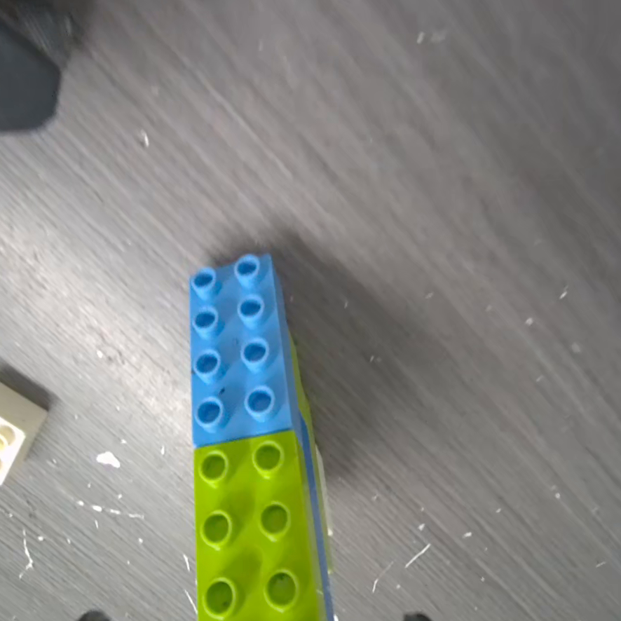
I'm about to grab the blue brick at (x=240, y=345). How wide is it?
approximately 0.031 meters
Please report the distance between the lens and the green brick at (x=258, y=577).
approximately 0.117 meters
